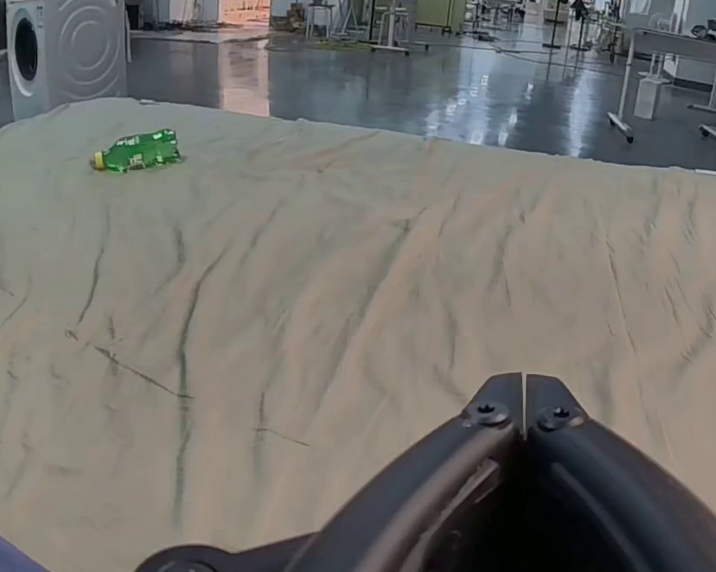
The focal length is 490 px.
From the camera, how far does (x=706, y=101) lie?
3716 millimetres

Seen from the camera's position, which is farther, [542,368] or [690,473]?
[542,368]

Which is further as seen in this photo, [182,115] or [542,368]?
[182,115]

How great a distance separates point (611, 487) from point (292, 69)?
15.729ft

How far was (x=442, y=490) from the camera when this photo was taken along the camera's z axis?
0.249 feet

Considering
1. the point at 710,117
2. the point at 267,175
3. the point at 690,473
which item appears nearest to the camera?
the point at 690,473

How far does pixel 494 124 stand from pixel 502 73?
1.899m

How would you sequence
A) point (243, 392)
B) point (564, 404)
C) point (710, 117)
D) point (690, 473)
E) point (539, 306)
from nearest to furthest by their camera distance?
point (564, 404)
point (690, 473)
point (243, 392)
point (539, 306)
point (710, 117)

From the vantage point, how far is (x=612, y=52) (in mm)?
5419

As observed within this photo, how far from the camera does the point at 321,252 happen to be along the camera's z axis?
598 millimetres

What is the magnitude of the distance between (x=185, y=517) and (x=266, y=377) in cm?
14.6

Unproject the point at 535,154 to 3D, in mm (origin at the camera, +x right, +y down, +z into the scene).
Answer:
(350, -261, 907)

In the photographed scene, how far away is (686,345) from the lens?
1.353ft

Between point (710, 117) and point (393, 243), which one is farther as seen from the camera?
point (710, 117)

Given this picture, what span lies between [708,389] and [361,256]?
1.322ft

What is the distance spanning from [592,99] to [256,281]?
4.021 meters

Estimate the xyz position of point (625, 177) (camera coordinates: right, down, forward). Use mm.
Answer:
(494, -193, 800)

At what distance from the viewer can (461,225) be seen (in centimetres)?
65.1

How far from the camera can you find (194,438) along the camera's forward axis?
1.212 ft

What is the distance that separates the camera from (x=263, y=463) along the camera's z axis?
13.87 inches

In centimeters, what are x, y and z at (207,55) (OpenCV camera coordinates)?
(-179.8, -236.2, 497.4)

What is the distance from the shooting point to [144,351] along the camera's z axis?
446mm

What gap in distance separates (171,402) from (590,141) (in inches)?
114.15
